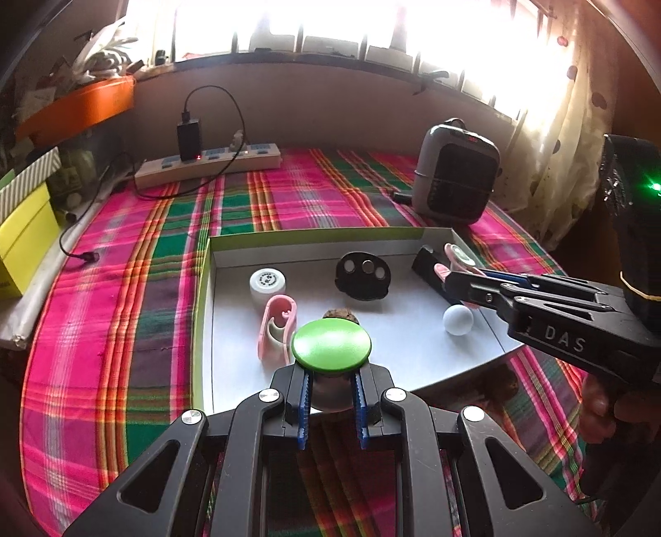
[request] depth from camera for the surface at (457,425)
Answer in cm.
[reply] 6.5 cm
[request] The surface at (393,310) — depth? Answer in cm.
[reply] 20.7 cm
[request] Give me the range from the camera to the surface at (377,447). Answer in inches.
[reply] 2.6 in
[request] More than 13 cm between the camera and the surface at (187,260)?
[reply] yes
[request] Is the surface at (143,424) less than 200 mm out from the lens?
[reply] yes
